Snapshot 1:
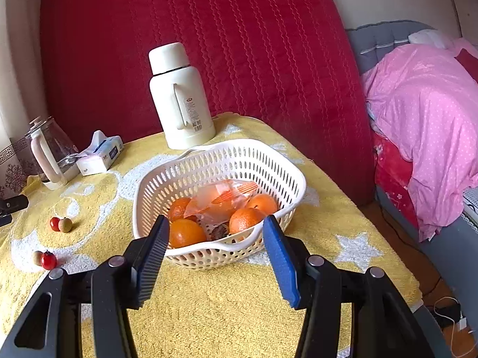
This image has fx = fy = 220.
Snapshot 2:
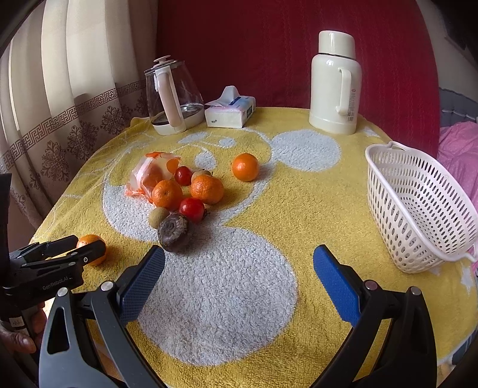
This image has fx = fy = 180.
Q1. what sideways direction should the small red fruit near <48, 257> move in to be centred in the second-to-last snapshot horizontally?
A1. right

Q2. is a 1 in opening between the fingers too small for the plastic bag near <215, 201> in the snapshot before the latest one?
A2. yes

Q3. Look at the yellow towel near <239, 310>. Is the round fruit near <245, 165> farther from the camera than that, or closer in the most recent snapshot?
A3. farther

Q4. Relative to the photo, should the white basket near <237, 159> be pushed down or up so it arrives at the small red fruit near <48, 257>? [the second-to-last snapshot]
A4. down

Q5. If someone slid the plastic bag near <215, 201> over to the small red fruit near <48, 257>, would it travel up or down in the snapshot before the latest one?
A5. down

